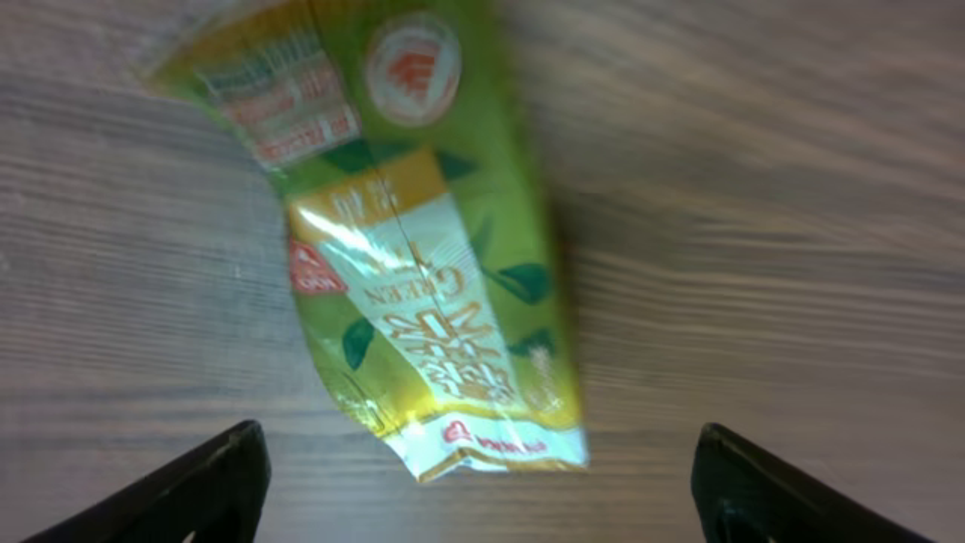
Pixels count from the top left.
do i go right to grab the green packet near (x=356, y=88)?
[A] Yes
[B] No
B
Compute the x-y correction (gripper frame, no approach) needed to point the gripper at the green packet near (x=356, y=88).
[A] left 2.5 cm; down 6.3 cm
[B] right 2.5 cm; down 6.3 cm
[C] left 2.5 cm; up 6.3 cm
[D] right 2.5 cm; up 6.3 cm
C
